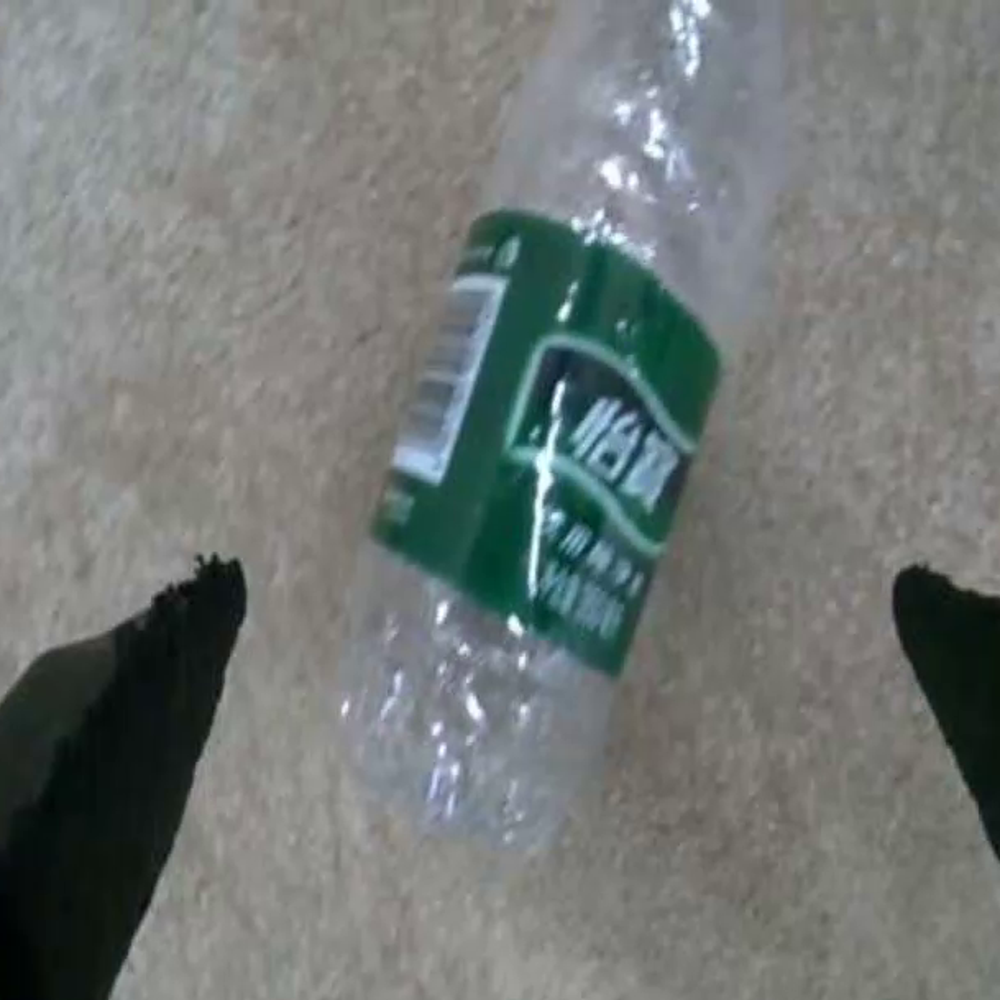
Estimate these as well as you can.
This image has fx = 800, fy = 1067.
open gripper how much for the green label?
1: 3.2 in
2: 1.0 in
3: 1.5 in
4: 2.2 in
4
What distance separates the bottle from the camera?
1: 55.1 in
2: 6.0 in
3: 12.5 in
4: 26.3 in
2
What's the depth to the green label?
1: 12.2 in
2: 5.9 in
2
